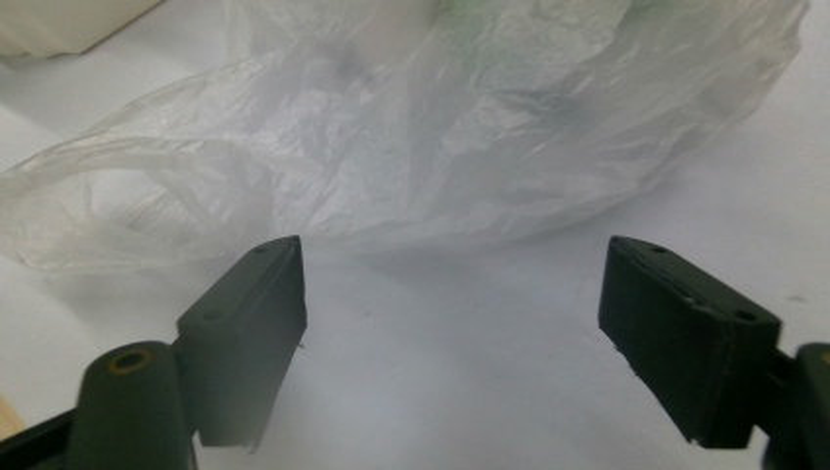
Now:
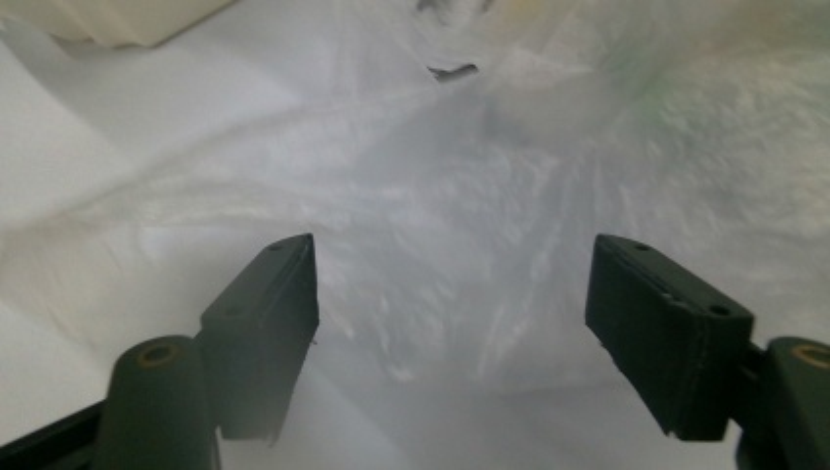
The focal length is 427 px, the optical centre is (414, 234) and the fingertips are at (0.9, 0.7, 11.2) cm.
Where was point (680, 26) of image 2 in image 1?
out of view
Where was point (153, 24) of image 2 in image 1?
[79, 33]
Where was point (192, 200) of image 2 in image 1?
[127, 157]
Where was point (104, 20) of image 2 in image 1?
[38, 36]
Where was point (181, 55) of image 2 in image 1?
[105, 57]
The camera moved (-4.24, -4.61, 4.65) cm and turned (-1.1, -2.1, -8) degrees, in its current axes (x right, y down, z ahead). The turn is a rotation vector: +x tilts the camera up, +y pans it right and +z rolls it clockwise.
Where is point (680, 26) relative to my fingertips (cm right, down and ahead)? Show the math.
In image 1: out of view, so can't triangulate
Depth by eye ≈ 20.1 cm
Right of the camera ≈ 12.7 cm
Down from the camera ≈ -9.9 cm
Offset = (right, down, depth) - fingertips = (12.7, -9.9, 20.1) - (0.9, 0.7, 11.2) = (11.8, -10.6, 8.9) cm
Is that point where the fingertips would close? no
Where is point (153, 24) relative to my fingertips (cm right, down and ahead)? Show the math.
In image 1: (79, 33)
Lens distortion: small
Without the rotation = (79, 33) rotated by (1.1, 2.1, 8) degrees = (131, -15)
Disparity in y = -15 - 24 = -39 px
Pixels from centre = -15 - 234 = -249 px
Depth = (focal length · move down - pixels from centre · move ahead) / disparity = (427 · (-4.61) - (-249) · 4.65) / (-39) = (-1968.47 - (-1157.85)) / (-39) = -810.62 / (-39) = 20.8 cm
Right of the camera ≈ -12.8 cm
Down from the camera ≈ -10.4 cm
Offset = (right, down, depth) - fingertips = (-12.8, -10.4, 20.8) - (0.9, 0.7, 11.2) = (-13.7, -11.1, 9.6) cm
Is that point where the fingertips would close? no
